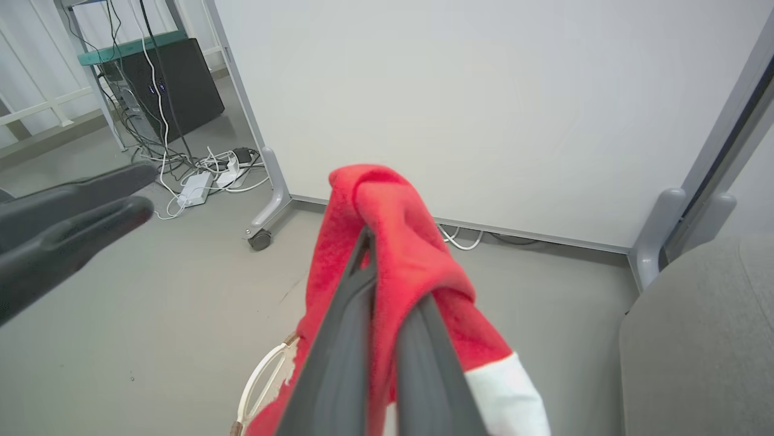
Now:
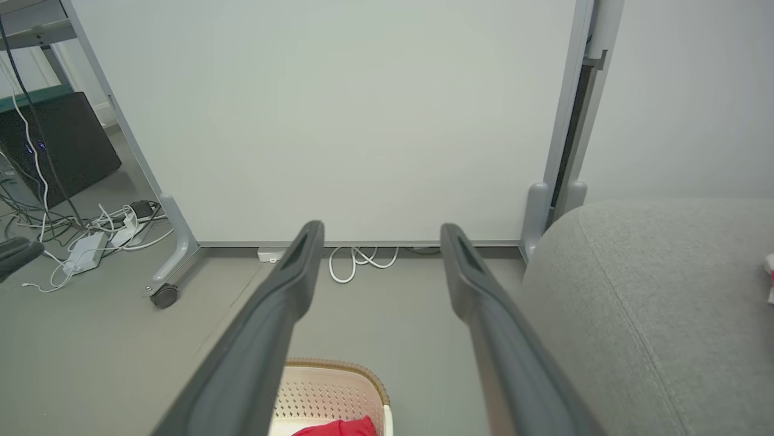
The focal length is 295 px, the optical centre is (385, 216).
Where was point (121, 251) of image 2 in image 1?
[224, 192]
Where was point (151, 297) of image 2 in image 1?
[249, 239]
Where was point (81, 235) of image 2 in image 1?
[192, 172]
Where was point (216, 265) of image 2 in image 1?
[303, 217]
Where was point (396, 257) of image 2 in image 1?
[480, 241]
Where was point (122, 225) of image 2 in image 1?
[226, 168]
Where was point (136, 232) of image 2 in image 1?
[238, 176]
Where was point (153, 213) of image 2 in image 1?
[252, 160]
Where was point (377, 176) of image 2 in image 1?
[478, 155]
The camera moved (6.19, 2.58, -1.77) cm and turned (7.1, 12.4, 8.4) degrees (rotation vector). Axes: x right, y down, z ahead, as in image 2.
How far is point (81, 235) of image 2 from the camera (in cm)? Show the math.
In image 1: (192, 172)
Lens distortion: too large to triangulate
Depth ≈ 112.6 cm
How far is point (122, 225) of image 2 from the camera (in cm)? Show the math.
In image 1: (226, 168)
Lens distortion: small
Corrected for the turn = (226, 168) rotated by (-7.1, -12.4, -8.4) degrees = (129, 233)
Shift in y = 233 − 225 = 8 px, too small to triangulate
Depth ≈ 109.4 cm
